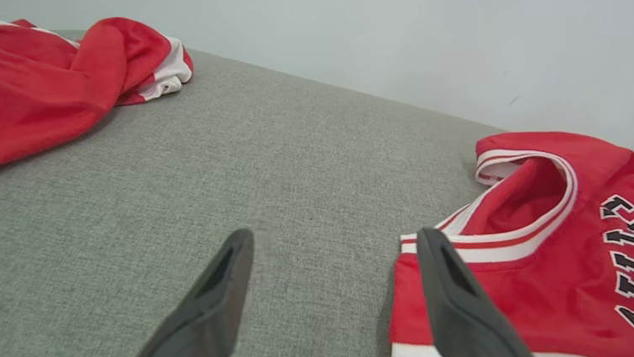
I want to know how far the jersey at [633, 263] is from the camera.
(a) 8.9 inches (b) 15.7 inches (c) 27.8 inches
(a)
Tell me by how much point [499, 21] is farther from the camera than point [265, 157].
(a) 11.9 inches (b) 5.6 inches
(a)
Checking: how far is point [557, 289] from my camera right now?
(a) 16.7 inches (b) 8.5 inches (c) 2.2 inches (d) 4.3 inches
(b)
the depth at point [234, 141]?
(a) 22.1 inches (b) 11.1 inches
(b)
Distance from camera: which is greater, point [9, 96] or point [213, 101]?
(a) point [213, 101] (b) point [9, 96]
(a)
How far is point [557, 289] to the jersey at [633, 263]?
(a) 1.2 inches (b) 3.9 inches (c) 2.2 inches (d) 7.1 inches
(c)
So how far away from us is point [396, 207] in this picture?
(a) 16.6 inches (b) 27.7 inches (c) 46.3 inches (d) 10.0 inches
(d)
